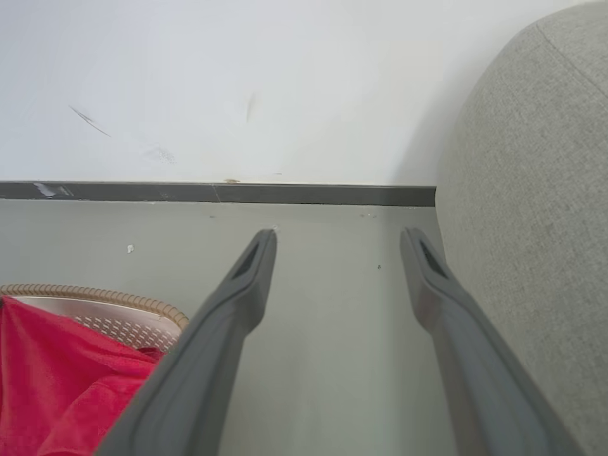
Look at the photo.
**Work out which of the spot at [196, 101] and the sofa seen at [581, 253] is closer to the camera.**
the sofa seen at [581, 253]

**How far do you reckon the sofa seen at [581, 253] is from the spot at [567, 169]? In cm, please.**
4.6 centimeters

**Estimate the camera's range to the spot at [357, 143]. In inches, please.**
17.4 inches

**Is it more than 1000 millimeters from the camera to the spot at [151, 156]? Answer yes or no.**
no

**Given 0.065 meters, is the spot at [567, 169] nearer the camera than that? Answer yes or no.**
no

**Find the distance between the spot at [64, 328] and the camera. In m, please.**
0.309 meters

